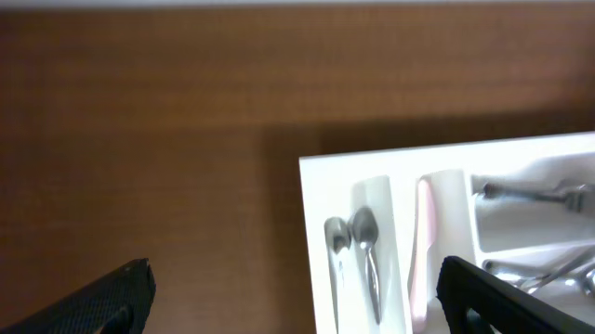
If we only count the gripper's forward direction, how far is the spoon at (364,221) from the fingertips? 21.6 centimetres from the fingertips.
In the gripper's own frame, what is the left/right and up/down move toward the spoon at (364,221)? The gripper should go 7.7 centimetres to the right and 13.7 centimetres down.
